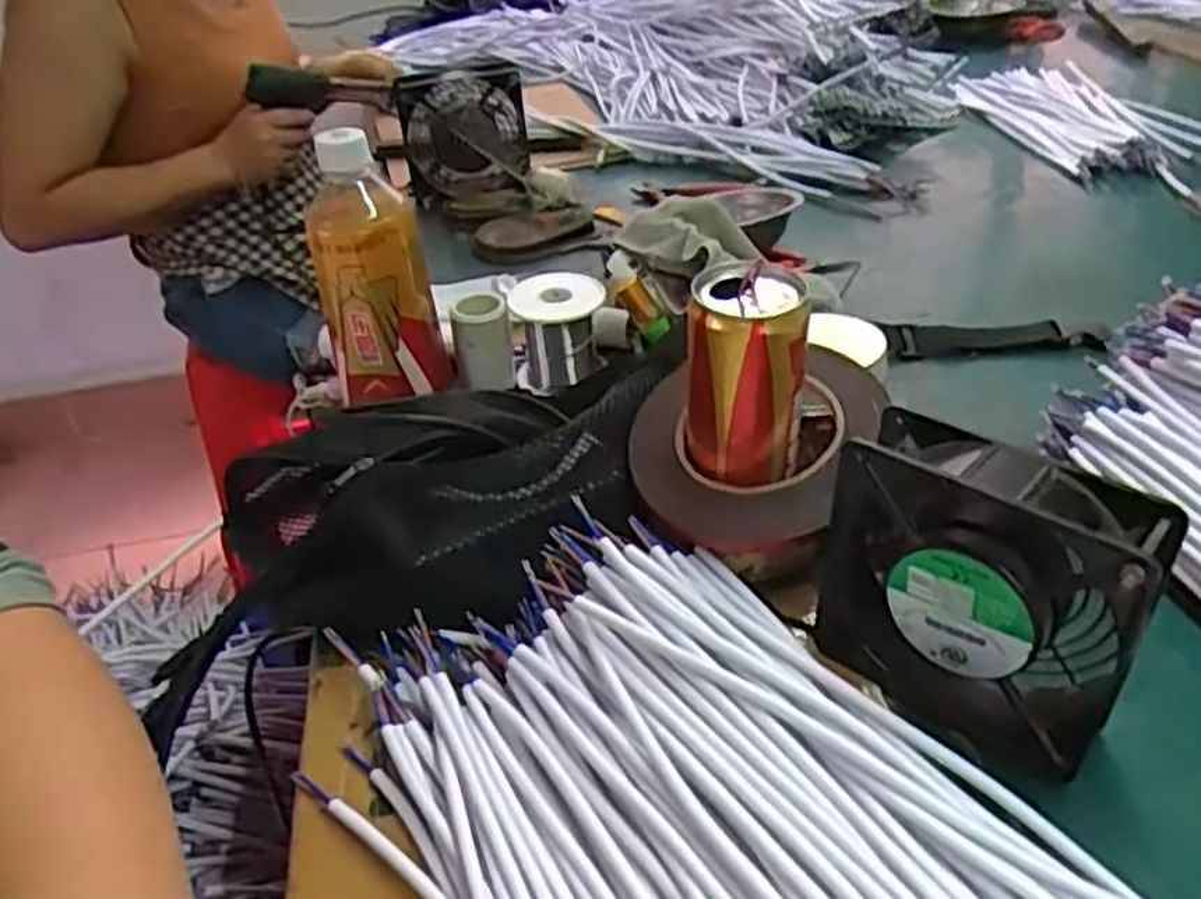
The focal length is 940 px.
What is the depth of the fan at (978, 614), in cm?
38.6
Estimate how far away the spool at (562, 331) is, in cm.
64.1
